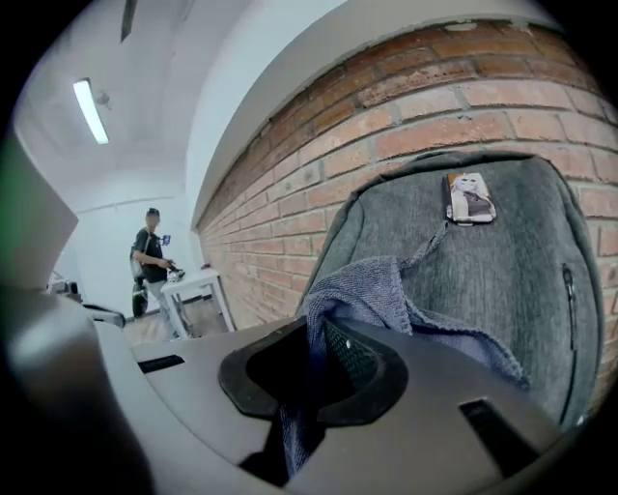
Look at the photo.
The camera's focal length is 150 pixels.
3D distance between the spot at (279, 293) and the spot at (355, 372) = 50.9 centimetres.
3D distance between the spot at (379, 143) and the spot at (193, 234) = 339.2 centimetres.
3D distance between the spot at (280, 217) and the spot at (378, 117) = 36.1 centimetres.
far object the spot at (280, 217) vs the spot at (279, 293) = The spot at (279, 293).
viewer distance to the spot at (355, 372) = 6.9 centimetres.
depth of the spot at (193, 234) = 244.0 centimetres.
